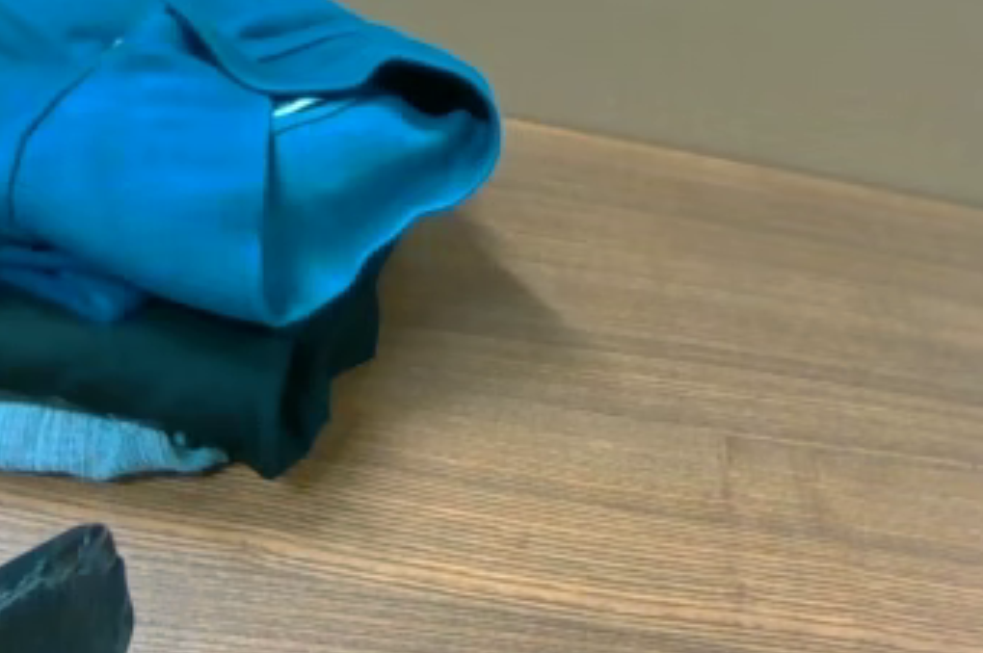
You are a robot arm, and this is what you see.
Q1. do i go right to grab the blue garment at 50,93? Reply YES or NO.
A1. NO

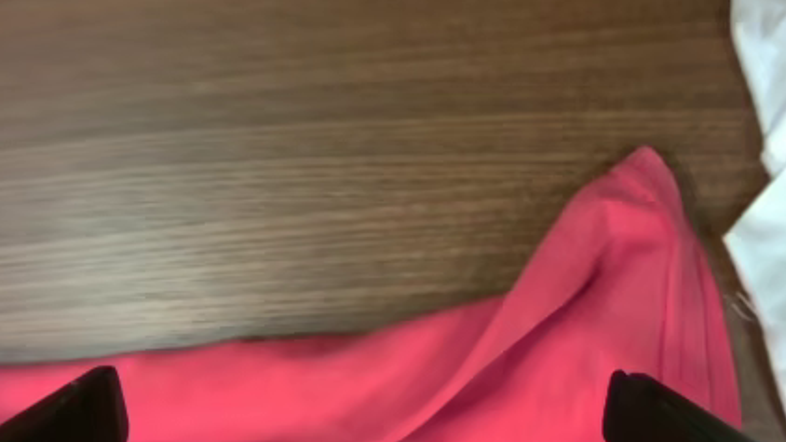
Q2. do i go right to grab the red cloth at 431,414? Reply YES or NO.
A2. YES

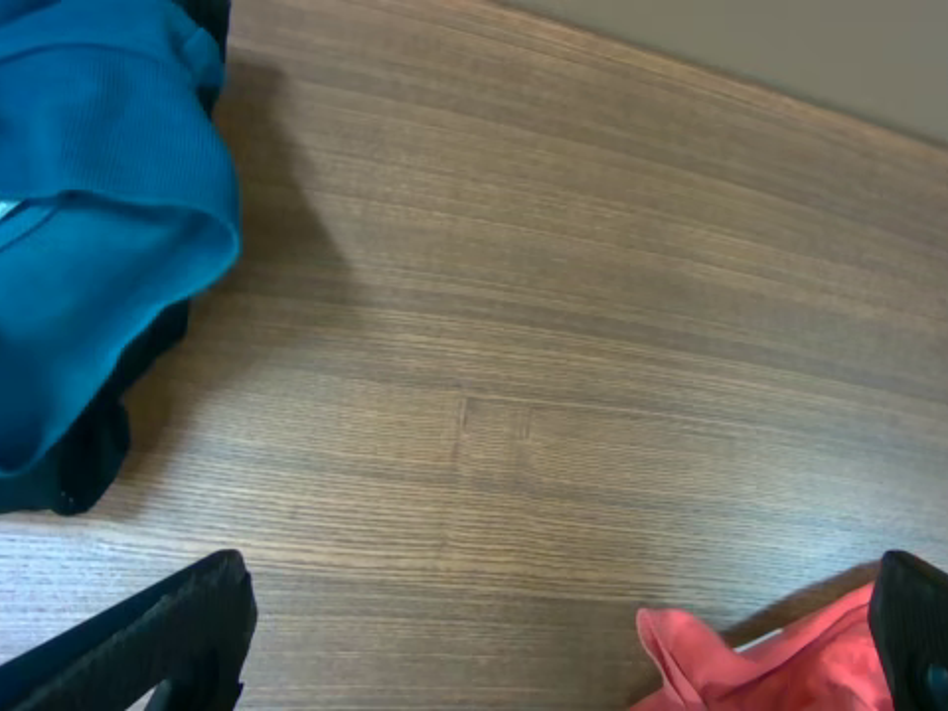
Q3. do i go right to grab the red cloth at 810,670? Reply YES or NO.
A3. YES

